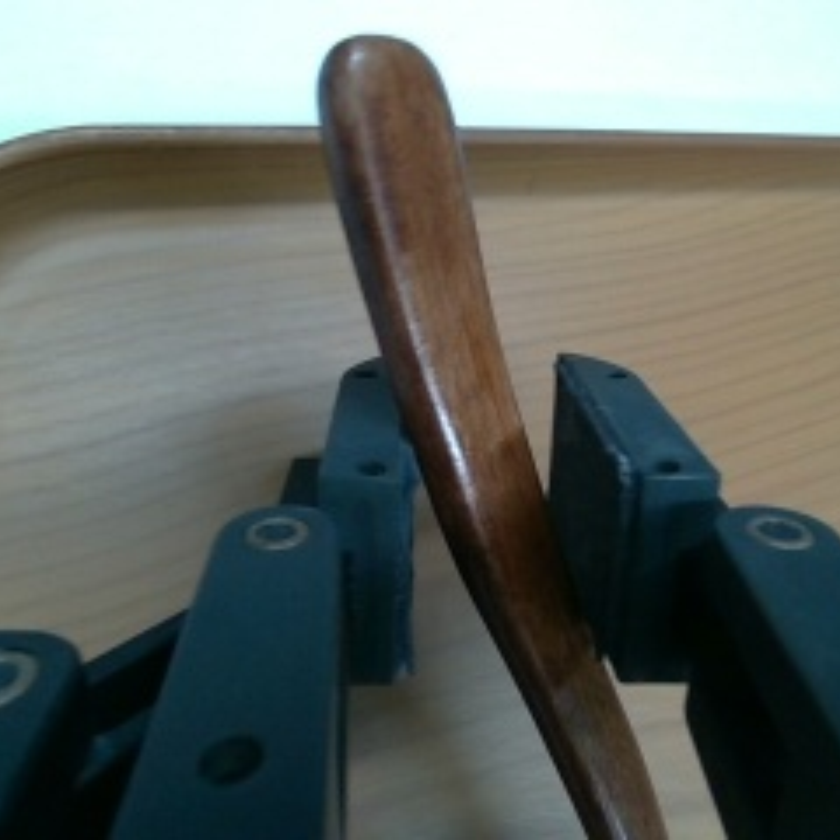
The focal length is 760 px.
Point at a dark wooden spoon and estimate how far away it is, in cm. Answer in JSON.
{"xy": [390, 138], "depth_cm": 7.1}
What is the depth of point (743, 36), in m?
0.18
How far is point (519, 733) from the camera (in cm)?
11.4
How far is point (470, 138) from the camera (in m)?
0.13
